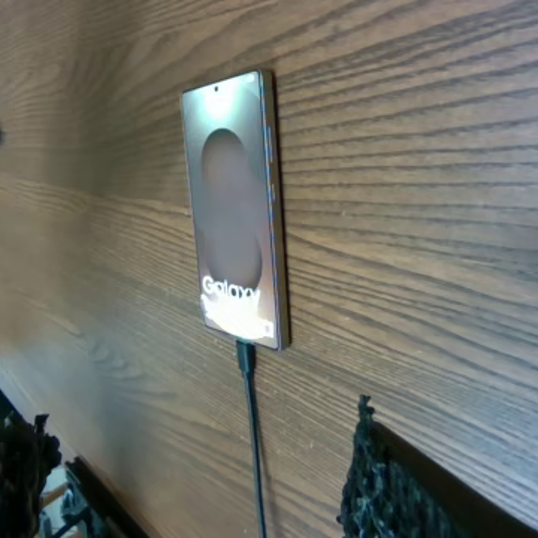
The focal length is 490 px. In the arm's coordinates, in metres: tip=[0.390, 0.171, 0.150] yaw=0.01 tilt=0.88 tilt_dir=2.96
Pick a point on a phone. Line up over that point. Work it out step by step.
Phone: pixel (227, 106)
Spot straight below the gripper: (507, 284)
Gap right in the image ≈ -0.157 m
Gap up in the image ≈ 0.072 m
Image right, in the arm's axes = (cos(yaw), sin(yaw)) = (cos(0.01), sin(0.01)) = (1.000, 0.010)
Image up, in the arm's axes = (-sin(yaw), cos(yaw)) = (-0.010, 1.000)
Move = gap right * image right + gap up * image up = -0.157 * (1.000, 0.010) + 0.072 * (-0.010, 1.000) = (-0.158, 0.070) m
New position = tip + move = (0.390, 0.171) + (-0.158, 0.070) = (0.232, 0.241) m
Distance to move = sqrt((-0.158)^2 + 0.070^2) = 0.173 m
Lined up before the move (within 0.02 m)? 0.173 >= 0.02, so no
